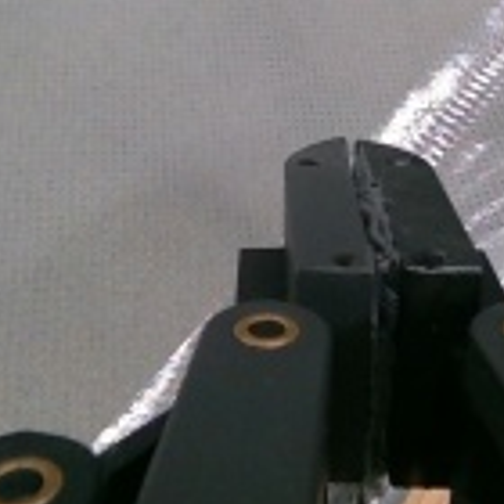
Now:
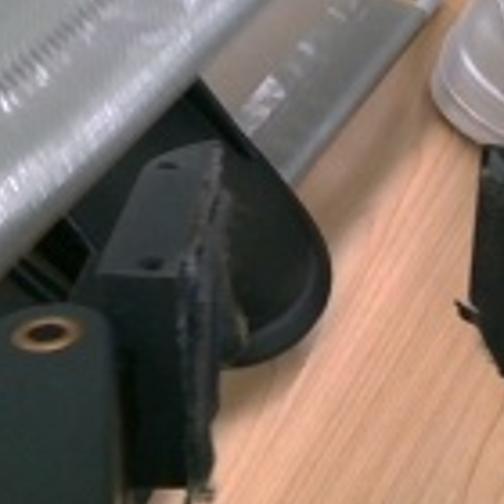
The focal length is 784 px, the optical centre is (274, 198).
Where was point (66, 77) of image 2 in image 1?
hidden
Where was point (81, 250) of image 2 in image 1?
hidden
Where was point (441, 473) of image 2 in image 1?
out of view
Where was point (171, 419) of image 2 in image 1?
on the gripper
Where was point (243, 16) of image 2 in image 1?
out of view
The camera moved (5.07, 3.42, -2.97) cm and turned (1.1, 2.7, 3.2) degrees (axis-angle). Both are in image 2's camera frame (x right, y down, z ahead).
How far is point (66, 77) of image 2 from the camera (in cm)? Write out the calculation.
In image 1: hidden, so can't triangulate
Depth by eye ≈ 14.3 cm
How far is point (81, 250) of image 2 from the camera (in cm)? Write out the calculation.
In image 1: hidden, so can't triangulate
Depth by eye ≈ 28.7 cm
